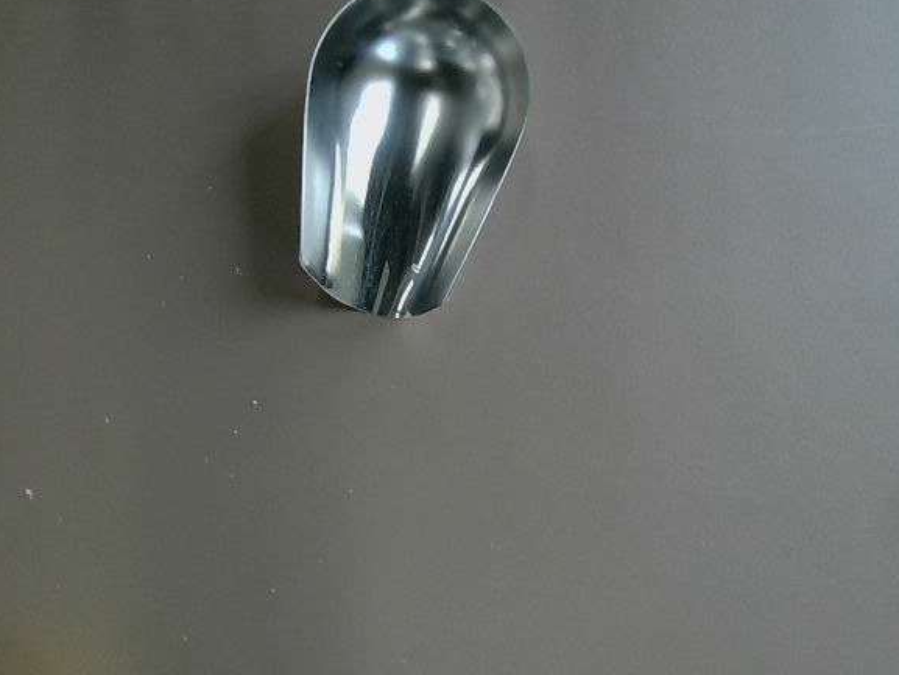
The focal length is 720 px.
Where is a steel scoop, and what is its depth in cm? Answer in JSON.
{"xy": [419, 74], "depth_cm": 33.3}
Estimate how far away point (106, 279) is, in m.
0.348
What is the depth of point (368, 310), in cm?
33.9
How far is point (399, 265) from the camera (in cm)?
33.1
